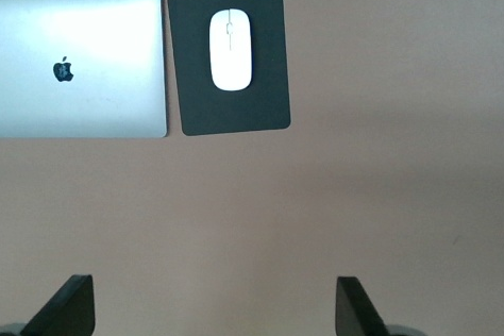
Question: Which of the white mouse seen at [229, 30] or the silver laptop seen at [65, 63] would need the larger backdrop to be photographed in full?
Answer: the silver laptop

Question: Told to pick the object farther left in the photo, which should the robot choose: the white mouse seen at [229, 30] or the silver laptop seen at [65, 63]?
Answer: the silver laptop

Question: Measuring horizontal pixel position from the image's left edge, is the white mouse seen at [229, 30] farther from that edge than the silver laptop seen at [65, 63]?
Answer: yes

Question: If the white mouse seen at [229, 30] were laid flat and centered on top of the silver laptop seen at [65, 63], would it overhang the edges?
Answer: no

